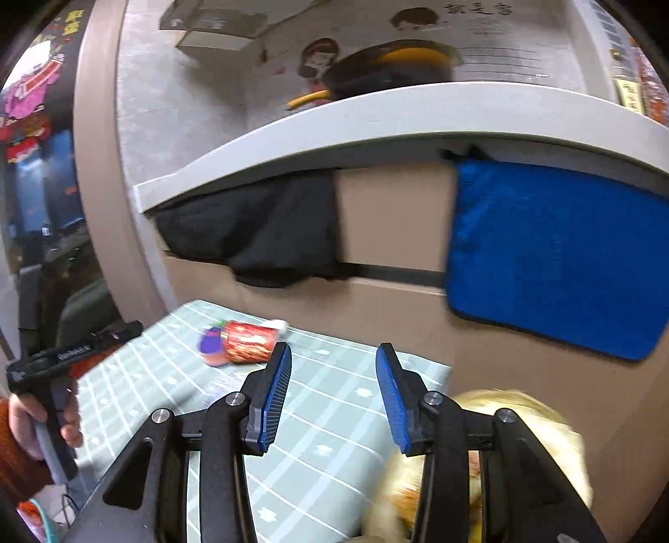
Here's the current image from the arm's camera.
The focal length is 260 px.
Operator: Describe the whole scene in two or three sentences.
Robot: A black two-fingered gripper with blue pads is open in front of a table covered with a pale green checked cloth, where a shiny red item and a purple one lie. Behind it, a black cloth and a blue cloth hang beneath a curved white shelf with a dark pan on it. At the left, a person's hand holds a black device, and a yellowish plastic bag sits at the lower right.
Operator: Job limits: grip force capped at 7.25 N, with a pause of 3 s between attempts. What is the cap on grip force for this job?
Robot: 7.25 N
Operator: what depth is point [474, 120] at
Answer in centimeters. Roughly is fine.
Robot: 18 cm
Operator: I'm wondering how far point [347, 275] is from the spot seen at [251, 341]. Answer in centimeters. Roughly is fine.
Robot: 18 cm
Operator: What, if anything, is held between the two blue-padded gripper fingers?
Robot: Nothing
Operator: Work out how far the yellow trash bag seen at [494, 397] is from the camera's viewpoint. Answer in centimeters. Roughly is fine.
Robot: 22 cm
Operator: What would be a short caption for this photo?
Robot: Open gripper facing a checked tabletop and hanging cloths
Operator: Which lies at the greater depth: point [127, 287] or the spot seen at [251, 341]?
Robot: Point [127, 287]
